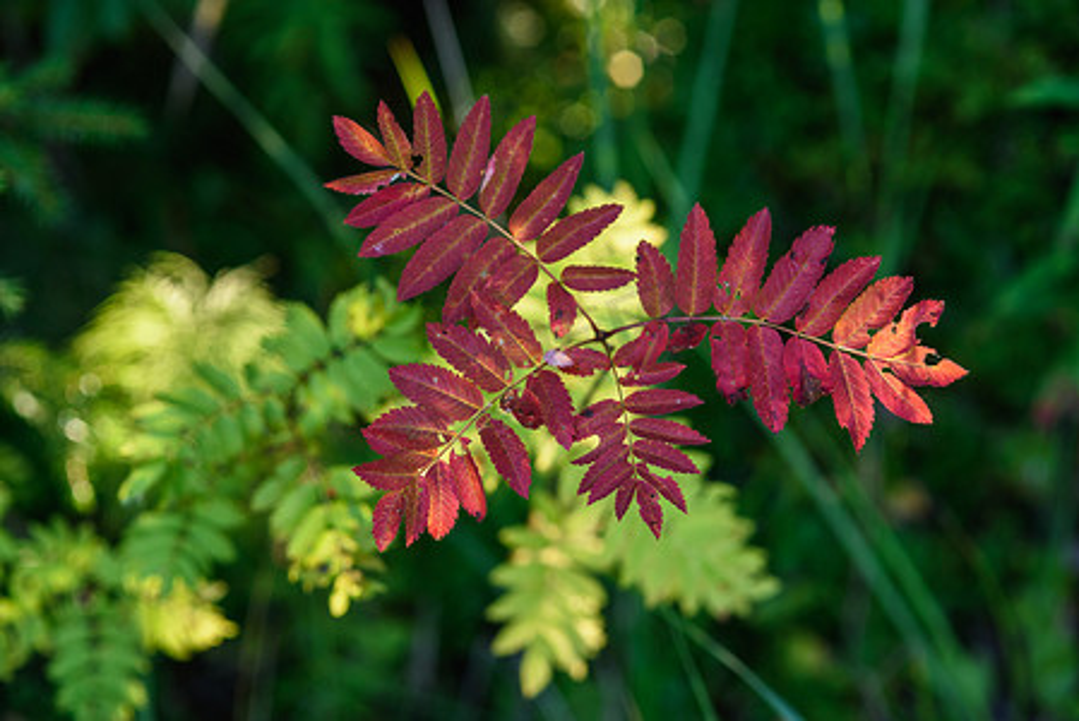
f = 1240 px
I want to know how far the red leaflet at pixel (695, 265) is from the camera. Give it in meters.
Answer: The depth is 0.436m.
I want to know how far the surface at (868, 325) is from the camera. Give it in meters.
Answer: The depth is 0.428m.
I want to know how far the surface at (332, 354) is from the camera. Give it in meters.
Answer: The depth is 0.574m.
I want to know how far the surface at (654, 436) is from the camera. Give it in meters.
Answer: The depth is 0.445m.
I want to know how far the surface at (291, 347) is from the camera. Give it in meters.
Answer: The depth is 0.571m.
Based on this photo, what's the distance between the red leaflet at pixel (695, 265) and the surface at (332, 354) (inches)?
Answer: roughly 8.1in
